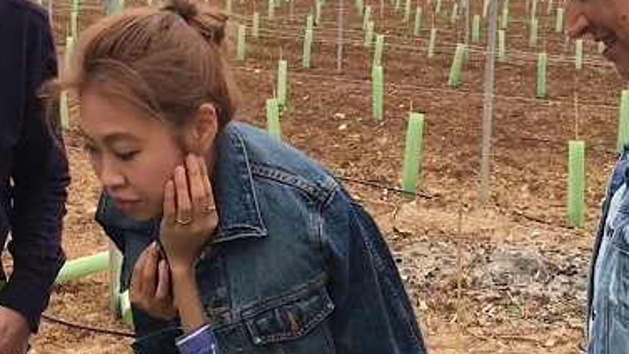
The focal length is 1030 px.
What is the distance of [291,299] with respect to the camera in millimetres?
1297

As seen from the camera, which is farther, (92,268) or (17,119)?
(92,268)

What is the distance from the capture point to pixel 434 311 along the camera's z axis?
416 centimetres

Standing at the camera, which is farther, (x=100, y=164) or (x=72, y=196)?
(x=72, y=196)

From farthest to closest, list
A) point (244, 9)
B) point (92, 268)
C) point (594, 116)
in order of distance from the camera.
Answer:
point (244, 9), point (594, 116), point (92, 268)

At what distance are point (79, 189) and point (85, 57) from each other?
458 centimetres

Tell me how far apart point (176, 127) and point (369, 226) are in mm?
294

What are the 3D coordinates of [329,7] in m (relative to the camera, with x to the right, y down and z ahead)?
(0.27, -3.11, 18.93)

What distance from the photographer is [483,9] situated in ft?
60.8

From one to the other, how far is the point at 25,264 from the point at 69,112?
5455 millimetres

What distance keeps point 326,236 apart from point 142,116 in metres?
0.28

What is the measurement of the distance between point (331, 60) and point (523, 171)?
17.2 ft

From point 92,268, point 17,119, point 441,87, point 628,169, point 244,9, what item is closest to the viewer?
point 628,169

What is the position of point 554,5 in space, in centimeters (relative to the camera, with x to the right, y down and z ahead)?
(431, -309, 1900)

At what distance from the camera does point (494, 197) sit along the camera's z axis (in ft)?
19.4

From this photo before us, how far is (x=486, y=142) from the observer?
18.6 ft

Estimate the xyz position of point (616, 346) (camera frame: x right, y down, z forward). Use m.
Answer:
(0.31, 0.17, 1.09)

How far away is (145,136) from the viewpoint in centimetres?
127

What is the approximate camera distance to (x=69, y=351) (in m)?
3.75

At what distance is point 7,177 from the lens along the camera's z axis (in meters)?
1.78

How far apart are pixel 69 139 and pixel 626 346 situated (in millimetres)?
6193

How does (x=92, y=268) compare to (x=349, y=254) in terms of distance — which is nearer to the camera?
(x=349, y=254)

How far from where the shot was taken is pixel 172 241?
4.31 feet
